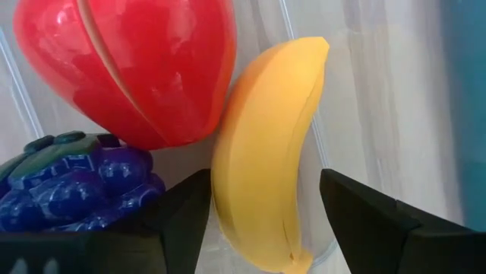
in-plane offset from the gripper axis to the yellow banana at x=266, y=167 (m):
left: 0.002 / up: 0.015
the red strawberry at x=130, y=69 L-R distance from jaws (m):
left: 0.039
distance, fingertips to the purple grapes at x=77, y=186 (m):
0.071
